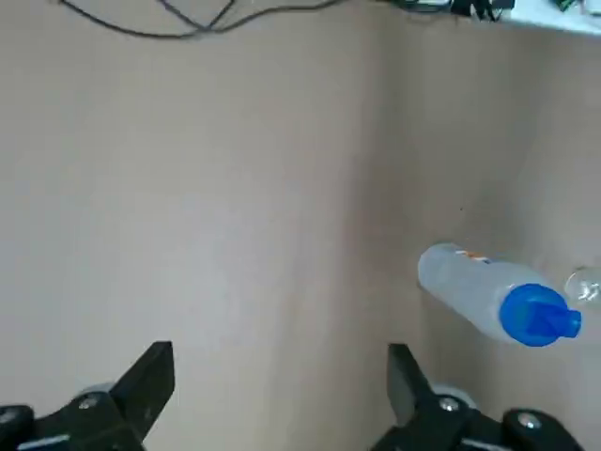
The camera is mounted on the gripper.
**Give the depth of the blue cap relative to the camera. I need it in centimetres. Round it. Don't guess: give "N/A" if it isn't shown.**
approx. 35 cm

